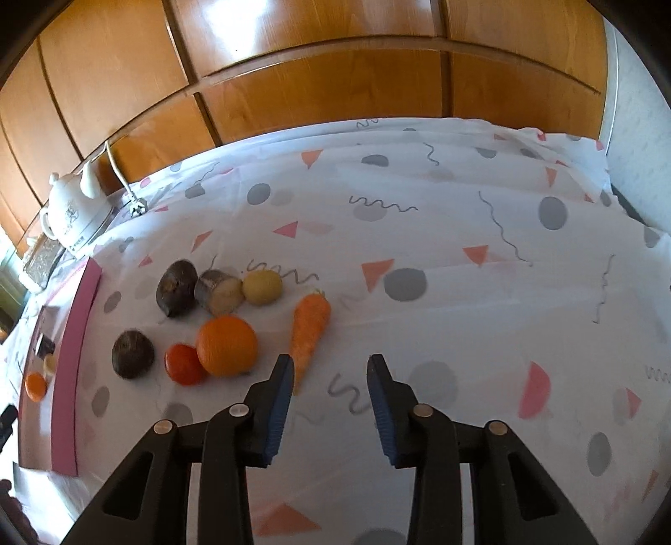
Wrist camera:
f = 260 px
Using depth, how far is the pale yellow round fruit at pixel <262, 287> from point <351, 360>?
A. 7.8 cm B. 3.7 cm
A. 7.8 cm
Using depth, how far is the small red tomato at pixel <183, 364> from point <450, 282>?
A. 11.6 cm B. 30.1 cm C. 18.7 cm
C. 18.7 cm
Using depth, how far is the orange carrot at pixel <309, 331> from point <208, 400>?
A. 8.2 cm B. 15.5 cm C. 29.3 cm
A. 8.2 cm
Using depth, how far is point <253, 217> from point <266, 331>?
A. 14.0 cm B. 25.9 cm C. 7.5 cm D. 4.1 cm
A. 14.0 cm
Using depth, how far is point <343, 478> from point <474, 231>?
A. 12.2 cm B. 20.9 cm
B. 20.9 cm
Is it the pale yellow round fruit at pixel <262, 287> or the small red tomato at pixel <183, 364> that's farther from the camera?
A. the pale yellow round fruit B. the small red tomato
A. the pale yellow round fruit
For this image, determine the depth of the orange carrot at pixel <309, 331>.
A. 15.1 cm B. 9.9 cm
A. 15.1 cm
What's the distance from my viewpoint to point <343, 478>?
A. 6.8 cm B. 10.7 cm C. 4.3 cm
B. 10.7 cm
